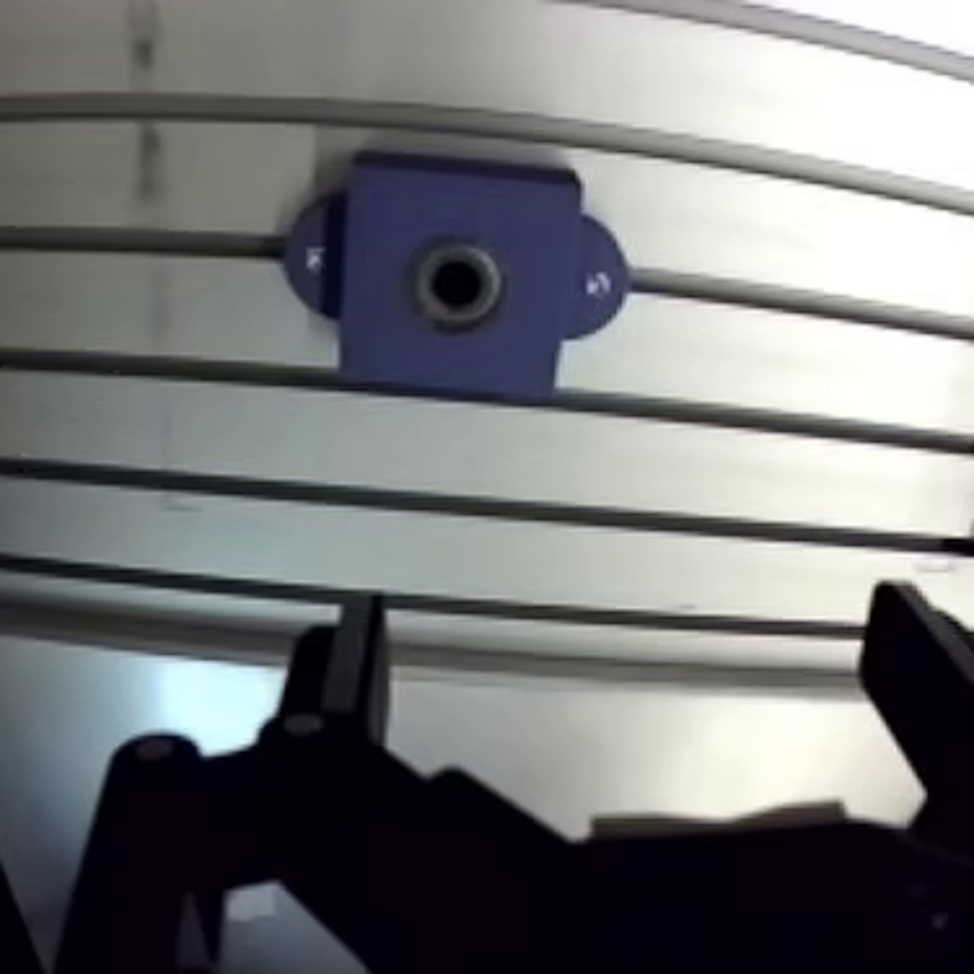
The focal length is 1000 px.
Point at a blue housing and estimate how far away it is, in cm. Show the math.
Position in the image: (384, 314)
Opposite edges: (280, 257), (628, 290)
Apparent span = √((628 − 280)² + (290 − 257)²) = 350 px
True span ≈ 12.0 cm
Depth = focal length × true span ÷ apparent span = 1000 × 12.0 ÷ 350 = 34.3 cm
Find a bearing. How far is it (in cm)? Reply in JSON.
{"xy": [428, 281], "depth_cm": 32.0}
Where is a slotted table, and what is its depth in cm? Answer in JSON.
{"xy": [141, 441], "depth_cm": 38.1}
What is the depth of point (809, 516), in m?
0.394
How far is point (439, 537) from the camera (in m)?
0.402
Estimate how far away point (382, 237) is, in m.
0.313
